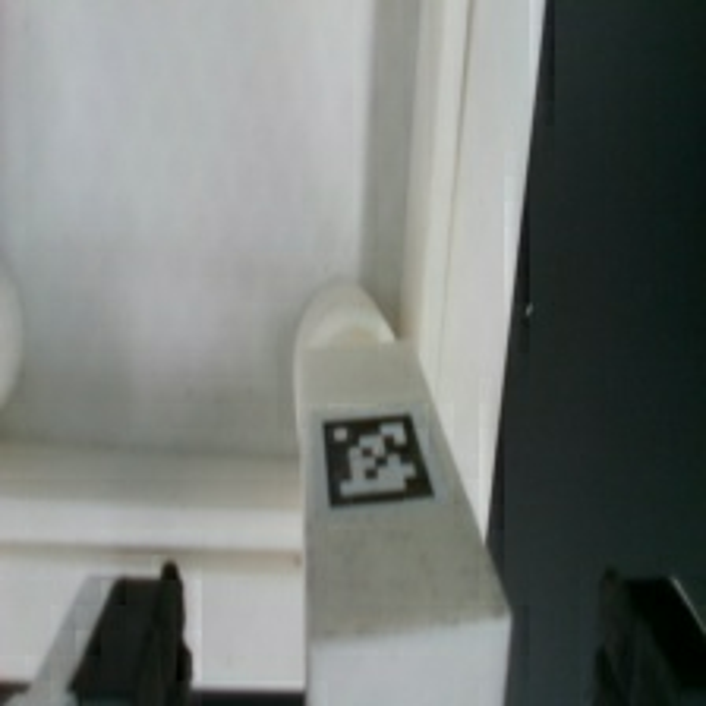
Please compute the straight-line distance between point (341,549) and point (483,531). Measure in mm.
86 mm
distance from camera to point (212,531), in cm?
13.9 cm
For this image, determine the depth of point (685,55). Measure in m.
0.177 m
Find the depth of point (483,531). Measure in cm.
15.6 cm
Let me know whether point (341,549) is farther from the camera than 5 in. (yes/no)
no
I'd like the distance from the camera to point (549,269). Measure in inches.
7.1 in
